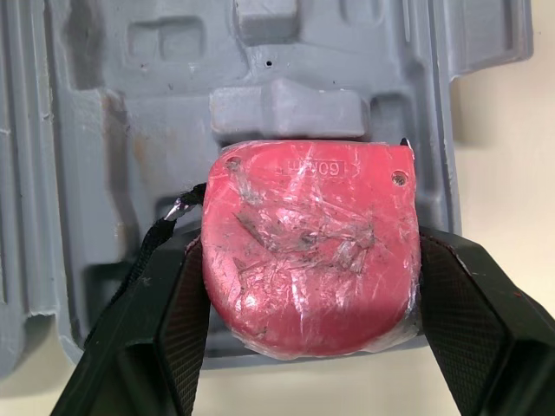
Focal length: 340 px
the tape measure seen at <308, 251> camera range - 8.0cm
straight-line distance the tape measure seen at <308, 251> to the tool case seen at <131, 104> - 7.4cm
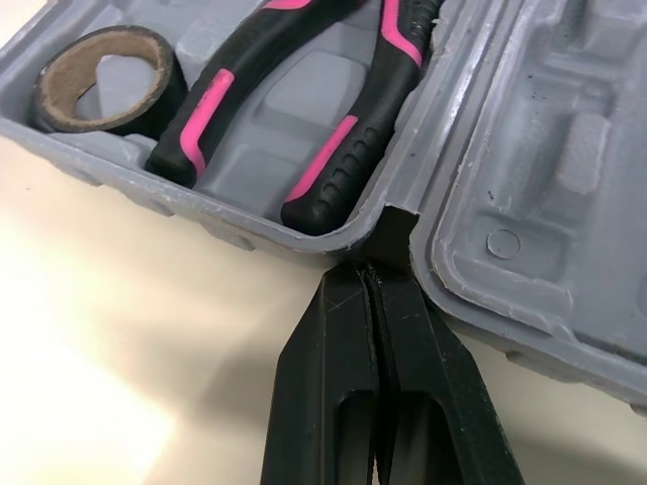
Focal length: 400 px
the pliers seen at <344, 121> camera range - 10.1cm
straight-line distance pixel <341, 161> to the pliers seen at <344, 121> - 1.4cm
